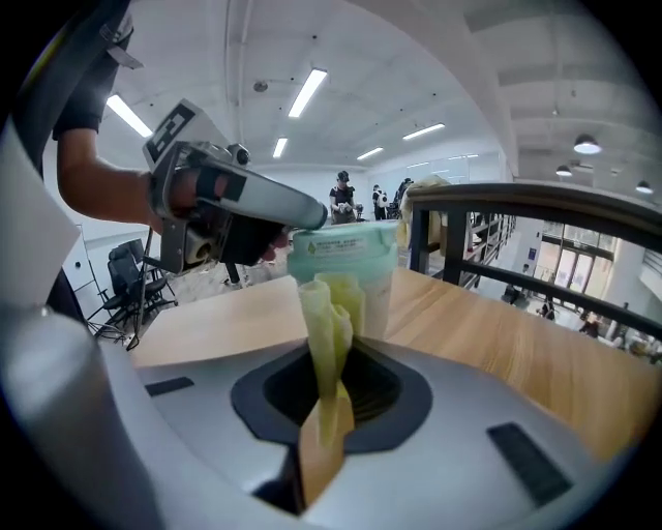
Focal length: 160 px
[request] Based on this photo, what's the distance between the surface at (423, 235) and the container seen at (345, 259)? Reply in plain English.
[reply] Straight-line distance, the surface at (423, 235) to the container seen at (345, 259): 21.1 inches.
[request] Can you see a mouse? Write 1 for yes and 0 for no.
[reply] 0
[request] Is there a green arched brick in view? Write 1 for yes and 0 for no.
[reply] 0
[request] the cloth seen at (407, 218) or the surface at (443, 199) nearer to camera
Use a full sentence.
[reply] Of the cloth seen at (407, 218) and the surface at (443, 199), the lower depth value goes to the surface at (443, 199).
